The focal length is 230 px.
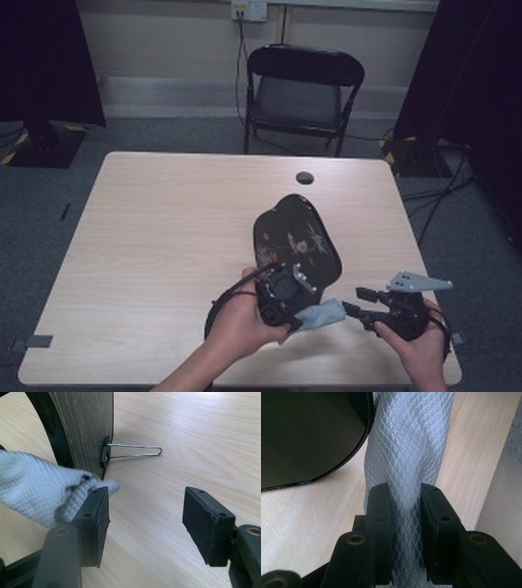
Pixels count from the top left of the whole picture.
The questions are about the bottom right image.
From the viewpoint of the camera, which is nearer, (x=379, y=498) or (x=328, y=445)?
(x=379, y=498)

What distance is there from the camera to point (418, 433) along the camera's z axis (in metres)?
0.09

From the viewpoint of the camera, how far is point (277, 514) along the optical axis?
177mm

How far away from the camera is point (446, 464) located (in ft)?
0.69

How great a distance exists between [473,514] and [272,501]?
16.8 cm

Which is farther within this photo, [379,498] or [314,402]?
[314,402]

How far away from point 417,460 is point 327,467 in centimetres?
10.1

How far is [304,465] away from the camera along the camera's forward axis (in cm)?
15.8

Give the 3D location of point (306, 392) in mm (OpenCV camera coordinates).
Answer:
(-37, -42, 99)

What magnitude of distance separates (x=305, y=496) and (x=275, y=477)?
0.097 ft

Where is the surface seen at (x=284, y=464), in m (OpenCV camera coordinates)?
(-0.071, -0.017, 0.149)

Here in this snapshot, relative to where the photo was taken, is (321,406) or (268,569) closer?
(321,406)

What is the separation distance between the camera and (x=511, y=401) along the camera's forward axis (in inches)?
9.28

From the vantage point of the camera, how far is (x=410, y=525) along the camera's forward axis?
8.6 centimetres

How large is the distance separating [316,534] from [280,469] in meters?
0.06

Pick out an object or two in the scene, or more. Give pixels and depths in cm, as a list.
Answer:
- pale blue-grey waffle cloth (411, 424): 9.1 cm

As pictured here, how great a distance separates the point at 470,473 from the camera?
213 millimetres

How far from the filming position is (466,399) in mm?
226
